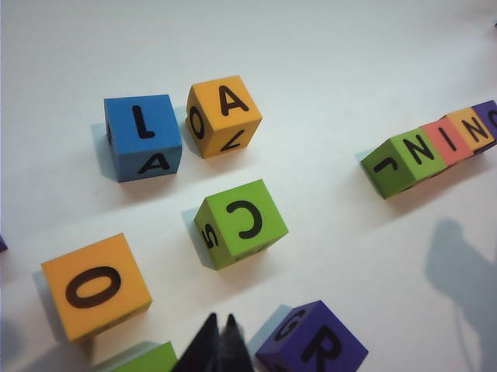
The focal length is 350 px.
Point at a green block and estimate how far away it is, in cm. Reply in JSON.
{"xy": [238, 221], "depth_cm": 26.6}
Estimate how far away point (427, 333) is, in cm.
33.4
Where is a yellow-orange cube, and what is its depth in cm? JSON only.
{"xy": [97, 286], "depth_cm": 21.8}
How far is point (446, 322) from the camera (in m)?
0.35
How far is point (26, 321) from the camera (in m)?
0.24
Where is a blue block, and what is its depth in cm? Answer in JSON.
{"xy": [144, 136], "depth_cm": 27.2}
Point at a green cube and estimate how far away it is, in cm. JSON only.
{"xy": [159, 359], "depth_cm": 21.2}
